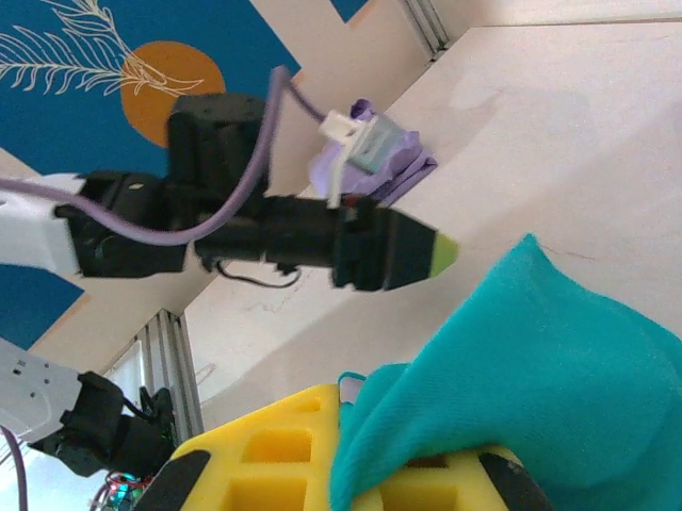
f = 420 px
<question>Between pixel (631, 95) and the lavender garment at (403, 183), which is at greater depth? Answer in a sentence.</question>
<answer>That would be the lavender garment at (403, 183).</answer>
<question>Estimate the distance that separates pixel (46, 113) and the lavender garment at (403, 183). In m, please. Tell me briefly.</question>
<answer>Just about 0.513 meters.</answer>
<question>Relative to the camera, is pixel (46, 113) nearer than pixel (169, 318)? (Y/N)</question>
<answer>Y.</answer>
<question>Estimate the camera's range to pixel (168, 50). In m, please. Answer in a sentence.</question>
<answer>I'd say 0.622 meters.</answer>
<question>Estimate how far from the lens pixel (100, 119) is. In m, please. Tell me briefly.</question>
<answer>Somewhere near 0.620 meters.</answer>
<question>From where this photo was taken, how far away is pixel (227, 153)? In m, please. Tell me briefly.</question>
<answer>Somewhere near 0.268 meters.</answer>
<question>In this picture, how far from the camera is pixel (201, 212)? In m, please. Tell me briefly.</question>
<answer>Somewhere near 0.299 meters.</answer>
<question>Give the 3D distance separating pixel (201, 212) and pixel (169, 318). In m, please. Answer in a sentence.</question>
<answer>I get 0.538 meters.</answer>
